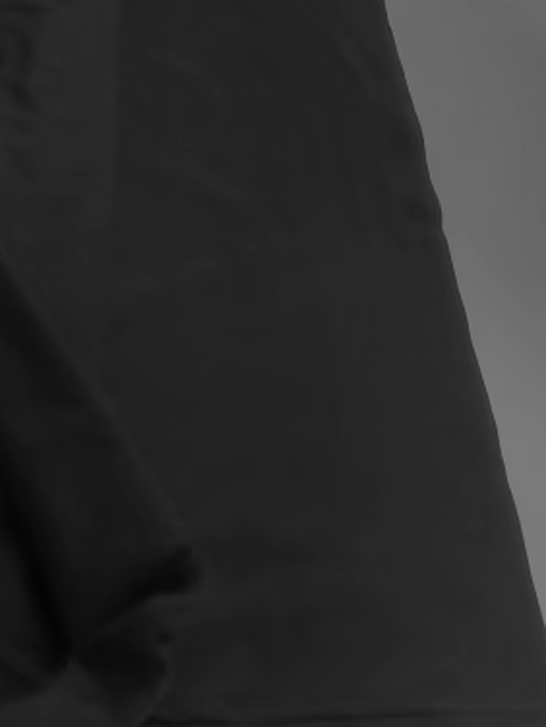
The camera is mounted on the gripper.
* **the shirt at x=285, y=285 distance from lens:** 0.518 m.
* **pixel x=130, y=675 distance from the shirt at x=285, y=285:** 0.225 m.
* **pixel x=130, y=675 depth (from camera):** 0.332 m.
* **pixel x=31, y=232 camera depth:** 0.406 m.
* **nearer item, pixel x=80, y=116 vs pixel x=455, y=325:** Pixel x=80, y=116.
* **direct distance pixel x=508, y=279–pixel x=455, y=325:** 0.101 m.
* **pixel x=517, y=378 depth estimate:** 0.676 m.
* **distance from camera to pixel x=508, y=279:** 0.719 m.
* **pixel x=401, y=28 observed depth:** 0.734 m.
